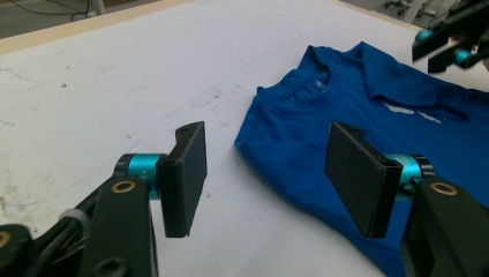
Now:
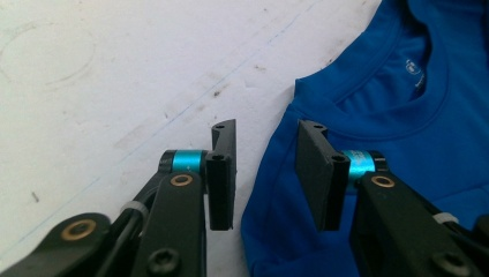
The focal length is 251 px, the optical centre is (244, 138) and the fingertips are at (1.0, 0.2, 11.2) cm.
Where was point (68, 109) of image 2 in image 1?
[138, 102]
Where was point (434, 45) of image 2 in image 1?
[332, 74]
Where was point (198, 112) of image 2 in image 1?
[207, 104]
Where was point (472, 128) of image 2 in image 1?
[352, 111]
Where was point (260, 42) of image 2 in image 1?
[238, 74]
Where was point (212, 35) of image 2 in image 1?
[212, 71]
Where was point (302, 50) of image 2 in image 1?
[262, 78]
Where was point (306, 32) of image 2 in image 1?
[263, 70]
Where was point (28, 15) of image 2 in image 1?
[108, 62]
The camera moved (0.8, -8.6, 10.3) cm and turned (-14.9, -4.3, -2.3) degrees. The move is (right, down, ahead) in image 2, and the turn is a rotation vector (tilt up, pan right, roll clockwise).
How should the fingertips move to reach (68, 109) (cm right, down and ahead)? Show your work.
Same point in image 1: (138, 102)
Lens distortion: small
Without the rotation = (138, 102) rotated by (14.9, 4.3, 2.3) degrees = (155, 29)
Parallax in x = 155 - 68 = 87 px
Pixels from centre = 155 - 244 = -89 px
Depth = (focal length * move right - pixels from centre * move ahead) / parallax = (251 * 0.8 - (-89) * 10.3) / 87 = (200.8 - (-916.7)) / 87 = 1117.5 / 87 = 12.8 cm
Right of the camera = (x - centre x) * depth / focal length = (68 - 244) * 12.8 / 251 = -9.0 cm
Down from the camera = (y - centre y) * depth / focal length = (109 - 138) * 12.8 / 251 = -1.5 cm
From the fingertips = (right, down, depth) - fingertips = (-9.0, -1.5, 12.8) - (1.0, 0.2, 11.2) = (-10.0, -1.7, 1.6) cm
Between the fingers? no
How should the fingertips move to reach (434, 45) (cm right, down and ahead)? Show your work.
Same point in image 1: (332, 74)
Lens distortion: small
Without the rotation = (332, 74) rotated by (14.9, 4.3, 2.3) degrees = (369, -1)
Parallax in x = 369 - 434 = -65 px
Pixels from centre = 369 - 244 = 125 px
Depth = (focal length * move right - pixels from centre * move ahead) / parallax = (251 * 0.8 - 125 * 10.3) / (-65) = (200.8 - 1287.5) / (-65) = -1086.7 / (-65) = 16.7 cm
Right of the camera = (x - centre x) * depth / focal length = (434 - 244) * 16.7 / 251 = 12.6 cm
Down from the camera = (y - centre y) * depth / focal length = (45 - 138) * 16.7 / 251 = -6.2 cm
From the fingertips = (right, down, depth) - fingertips = (12.6, -6.2, 16.7) - (1.0, 0.2, 11.2) = (11.6, -6.4, 5.5) cm
Between the fingers? no
